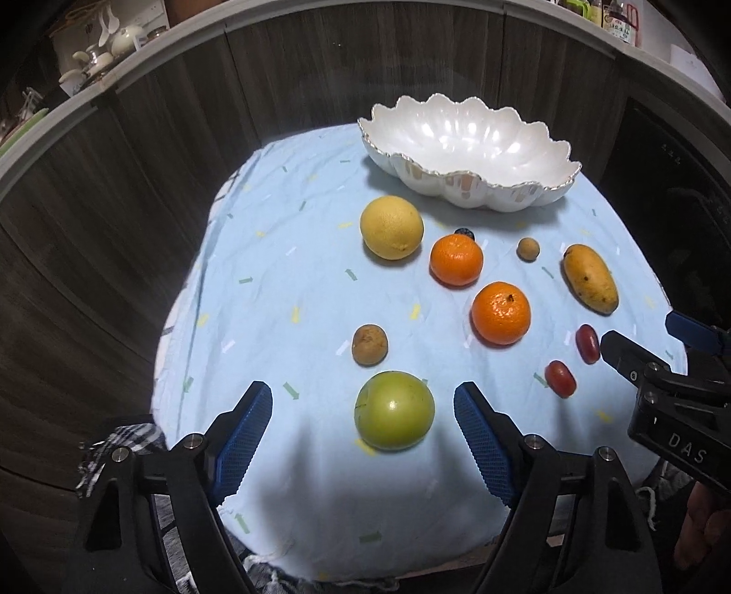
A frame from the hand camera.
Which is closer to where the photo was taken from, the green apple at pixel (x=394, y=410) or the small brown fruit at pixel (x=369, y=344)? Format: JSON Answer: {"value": "green apple"}
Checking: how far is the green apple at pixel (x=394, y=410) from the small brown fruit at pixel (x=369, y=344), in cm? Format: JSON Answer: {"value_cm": 5.7}
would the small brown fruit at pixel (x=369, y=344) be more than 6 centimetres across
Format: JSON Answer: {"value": false}
